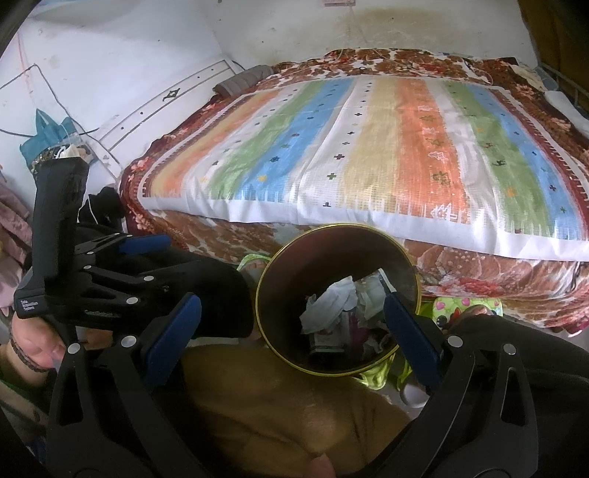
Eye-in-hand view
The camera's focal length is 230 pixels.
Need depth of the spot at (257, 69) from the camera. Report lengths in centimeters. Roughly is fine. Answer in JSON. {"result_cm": 120}
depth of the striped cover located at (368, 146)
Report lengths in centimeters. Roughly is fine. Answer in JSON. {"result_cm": 42}
